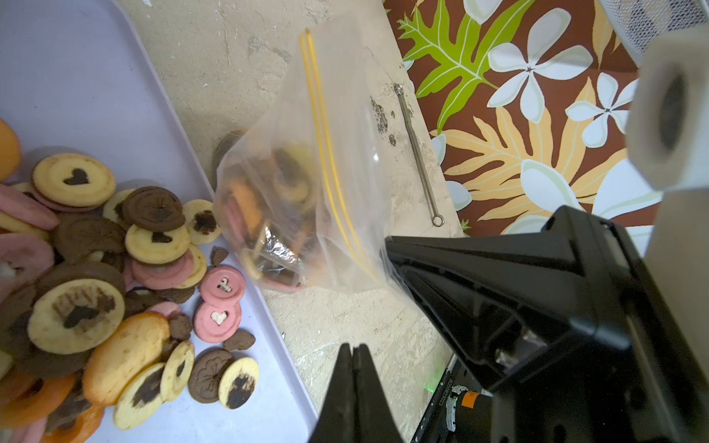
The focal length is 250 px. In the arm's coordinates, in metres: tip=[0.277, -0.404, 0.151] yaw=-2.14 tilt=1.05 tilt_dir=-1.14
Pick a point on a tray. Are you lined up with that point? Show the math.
Tray: pixel (82, 93)
Spot straight below the gripper: (234, 338)
Error right in the picture ≈ -0.115 m
Error up in the picture ≈ 0.138 m
Picture right, in the arm's axes = (cos(yaw), sin(yaw)) = (cos(-2.14), sin(-2.14)) = (-0.539, -0.842)
Picture up, in the arm's axes = (-sin(yaw), cos(yaw)) = (0.842, -0.539)
Move = error right × picture right + error up × picture up = -0.115 × (-0.539, -0.842) + 0.138 × (0.842, -0.539) = (0.178, 0.022) m
Goal = tip + move = (0.277, -0.404) + (0.178, 0.022) = (0.455, -0.382) m
Length of the move = √(0.178² + 0.022²) = 0.179 m
Lined up (within 0.02 m)? 0.179 ≥ 0.02, so no
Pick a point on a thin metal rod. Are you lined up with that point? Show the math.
Thin metal rod: pixel (437, 219)
Spot straight below the gripper: (234, 338)
Error right in the picture ≈ 0.320 m
Error up in the picture ≈ 0.167 m
Picture right, in the arm's axes = (cos(yaw), sin(yaw)) = (cos(-2.14), sin(-2.14)) = (-0.539, -0.842)
Picture up, in the arm's axes = (-sin(yaw), cos(yaw)) = (0.842, -0.539)
Move = error right × picture right + error up × picture up = 0.320 × (-0.539, -0.842) + 0.167 × (0.842, -0.539) = (-0.032, -0.359) m
Goal = tip + move = (0.277, -0.404) + (-0.032, -0.359) = (0.245, -0.763) m
Length of the move = √((-0.032)² + (-0.359)²) = 0.360 m
Lined up (within 0.02 m)? 0.360 ≥ 0.02, so no
